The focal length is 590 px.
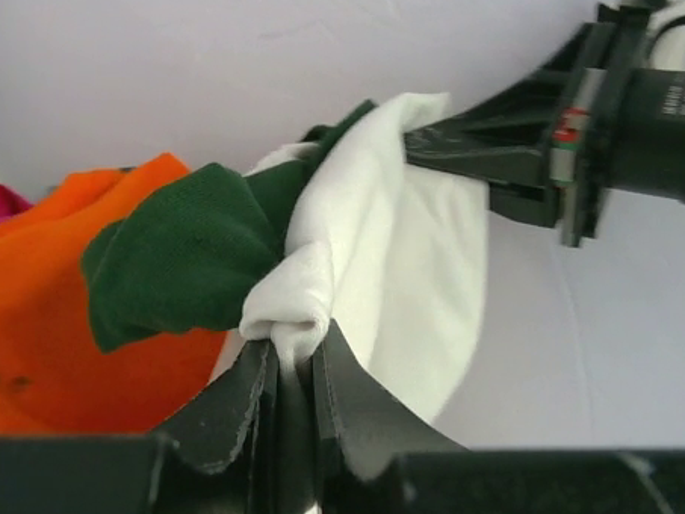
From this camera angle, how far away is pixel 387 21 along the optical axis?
0.368 metres

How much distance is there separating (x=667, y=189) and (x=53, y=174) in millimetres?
422

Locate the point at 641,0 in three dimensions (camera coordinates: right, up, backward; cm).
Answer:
(14.3, 12.3, -29.1)

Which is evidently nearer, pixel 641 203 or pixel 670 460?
pixel 670 460

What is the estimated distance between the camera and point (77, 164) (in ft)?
1.482

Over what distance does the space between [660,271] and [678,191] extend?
0.349ft

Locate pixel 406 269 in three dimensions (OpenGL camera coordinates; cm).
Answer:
(3.0, -0.6, -28.4)

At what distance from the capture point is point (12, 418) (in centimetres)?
19.4

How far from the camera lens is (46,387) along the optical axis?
204 mm

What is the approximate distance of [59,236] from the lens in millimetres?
244

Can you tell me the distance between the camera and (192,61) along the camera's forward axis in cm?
40.8

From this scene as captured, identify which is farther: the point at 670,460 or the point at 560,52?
the point at 560,52

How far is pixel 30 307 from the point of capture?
0.700ft

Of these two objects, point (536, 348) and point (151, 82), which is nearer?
point (536, 348)

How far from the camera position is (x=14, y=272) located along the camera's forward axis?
0.218m

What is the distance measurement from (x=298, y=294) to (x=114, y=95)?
1.206ft

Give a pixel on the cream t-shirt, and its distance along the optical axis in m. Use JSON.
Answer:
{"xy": [409, 236], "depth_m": 0.286}

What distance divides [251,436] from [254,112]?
0.349 meters
